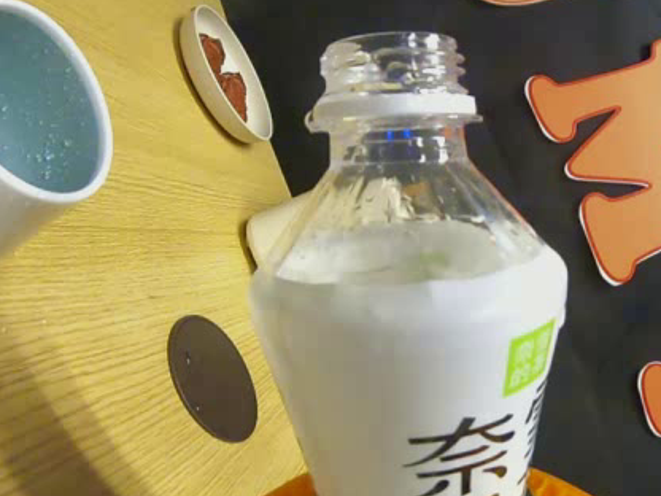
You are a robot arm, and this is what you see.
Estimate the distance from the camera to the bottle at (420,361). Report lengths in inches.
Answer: 2.9
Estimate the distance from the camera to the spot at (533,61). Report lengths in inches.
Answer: 25.0
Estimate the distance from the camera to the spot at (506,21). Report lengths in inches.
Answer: 25.4
